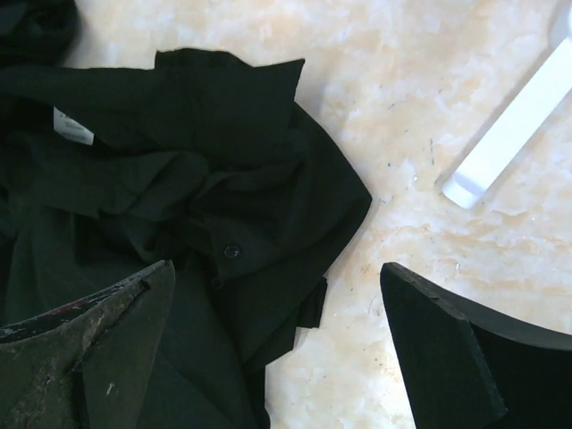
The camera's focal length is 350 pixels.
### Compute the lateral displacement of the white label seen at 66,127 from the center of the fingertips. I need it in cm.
left 19.4cm

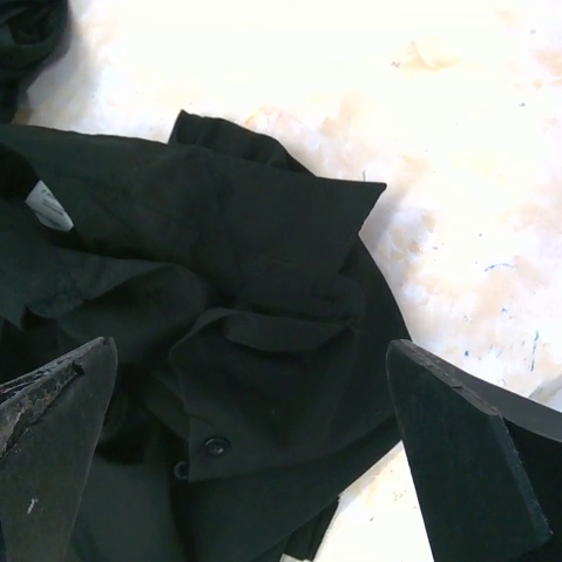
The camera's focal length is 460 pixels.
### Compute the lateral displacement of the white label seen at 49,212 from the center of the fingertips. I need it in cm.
left 12.6cm

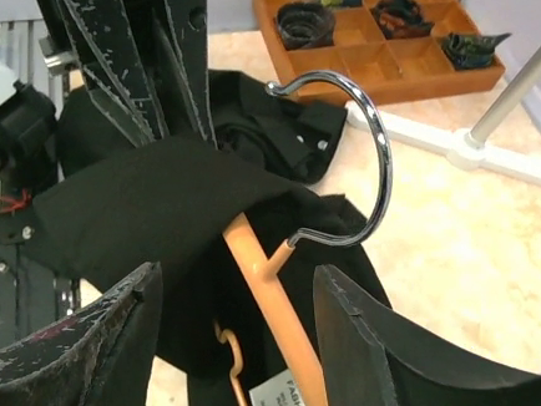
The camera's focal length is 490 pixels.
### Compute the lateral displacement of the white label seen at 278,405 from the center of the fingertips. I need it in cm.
right 1.4cm

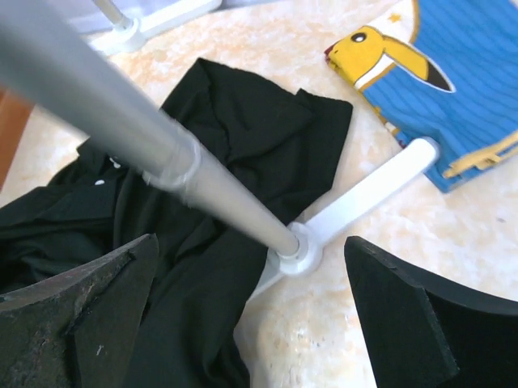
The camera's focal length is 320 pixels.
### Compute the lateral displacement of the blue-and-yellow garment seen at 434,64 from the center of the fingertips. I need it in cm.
right 20.4cm

